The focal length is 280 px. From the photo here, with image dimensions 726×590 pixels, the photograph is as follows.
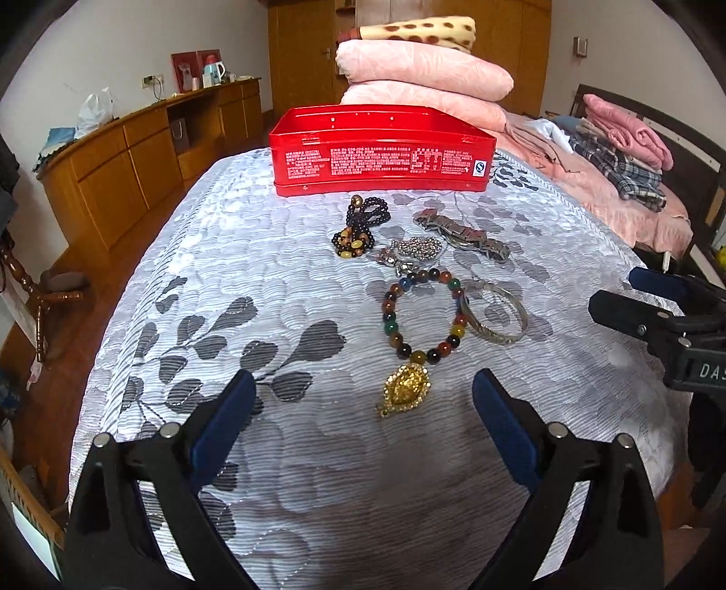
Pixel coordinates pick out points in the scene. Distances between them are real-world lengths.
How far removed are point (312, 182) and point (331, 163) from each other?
0.091 feet

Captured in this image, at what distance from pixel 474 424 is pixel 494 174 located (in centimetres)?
36.2

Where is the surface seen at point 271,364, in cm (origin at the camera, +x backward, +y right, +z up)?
(-13.8, -4.9, -3.4)

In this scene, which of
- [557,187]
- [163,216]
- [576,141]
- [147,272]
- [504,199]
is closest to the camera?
[147,272]

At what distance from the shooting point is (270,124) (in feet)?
9.15

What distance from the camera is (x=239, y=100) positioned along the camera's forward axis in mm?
1845

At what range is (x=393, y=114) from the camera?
409 millimetres

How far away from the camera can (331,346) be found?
148 millimetres

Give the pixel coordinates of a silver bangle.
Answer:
[495,313]

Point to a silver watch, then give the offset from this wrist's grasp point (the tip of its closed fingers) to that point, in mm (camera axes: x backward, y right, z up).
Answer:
(463, 234), offset (-84, 81, 87)

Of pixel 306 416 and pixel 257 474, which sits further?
pixel 306 416

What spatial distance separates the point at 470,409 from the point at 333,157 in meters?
0.24

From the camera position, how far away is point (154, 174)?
1182mm

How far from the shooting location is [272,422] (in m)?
0.12

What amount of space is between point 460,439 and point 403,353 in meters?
0.05

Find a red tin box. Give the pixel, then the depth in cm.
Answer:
(381,150), 24.9 cm

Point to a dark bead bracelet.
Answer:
[359,227]

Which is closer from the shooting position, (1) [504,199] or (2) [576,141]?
(1) [504,199]

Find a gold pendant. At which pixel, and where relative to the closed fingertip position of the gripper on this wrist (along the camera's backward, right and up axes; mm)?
(404, 390), offset (5, 19, -9)

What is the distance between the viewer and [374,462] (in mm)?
105

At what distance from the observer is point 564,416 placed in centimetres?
11.3

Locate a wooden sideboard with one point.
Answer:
(136,150)

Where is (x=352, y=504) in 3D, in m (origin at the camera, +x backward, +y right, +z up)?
(-0.091, -0.005, -0.084)
